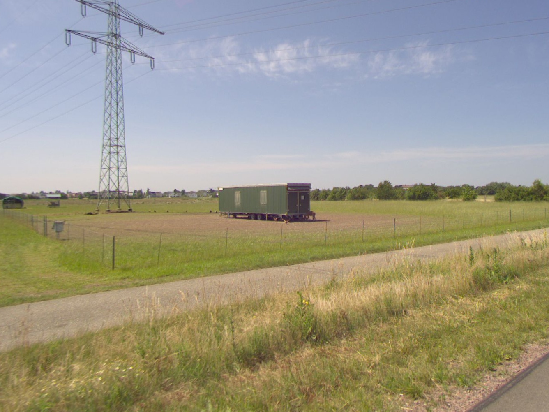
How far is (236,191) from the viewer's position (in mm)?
43362

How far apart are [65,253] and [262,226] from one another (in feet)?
57.4

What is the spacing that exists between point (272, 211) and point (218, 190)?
10044 millimetres

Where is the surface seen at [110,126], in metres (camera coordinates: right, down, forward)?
(-24.40, -11.38, 61.14)

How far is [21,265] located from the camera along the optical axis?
47.2 feet

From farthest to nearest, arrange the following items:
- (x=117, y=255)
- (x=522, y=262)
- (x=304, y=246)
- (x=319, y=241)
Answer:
(x=319, y=241) → (x=304, y=246) → (x=117, y=255) → (x=522, y=262)

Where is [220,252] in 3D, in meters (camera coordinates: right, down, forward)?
(-2.02, 1.67, 15.51)

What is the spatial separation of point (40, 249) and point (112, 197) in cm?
4685

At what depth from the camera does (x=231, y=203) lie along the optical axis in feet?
145

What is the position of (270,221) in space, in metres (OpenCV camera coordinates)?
(-0.40, 1.36, 38.89)

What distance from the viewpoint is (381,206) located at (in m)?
58.1

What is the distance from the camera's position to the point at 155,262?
13.9 m

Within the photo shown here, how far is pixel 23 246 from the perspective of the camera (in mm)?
18846

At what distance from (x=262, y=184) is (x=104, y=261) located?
27.5m

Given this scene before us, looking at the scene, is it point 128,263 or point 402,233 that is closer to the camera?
point 128,263

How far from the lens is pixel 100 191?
59.7 m

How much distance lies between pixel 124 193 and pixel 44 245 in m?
44.5

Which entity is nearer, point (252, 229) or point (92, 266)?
point (92, 266)

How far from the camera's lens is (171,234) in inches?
948

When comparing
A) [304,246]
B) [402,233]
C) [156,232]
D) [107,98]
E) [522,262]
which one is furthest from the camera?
[107,98]

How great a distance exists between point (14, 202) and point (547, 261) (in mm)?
91131

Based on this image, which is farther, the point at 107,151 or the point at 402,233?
the point at 107,151

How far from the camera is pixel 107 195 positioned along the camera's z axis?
192ft
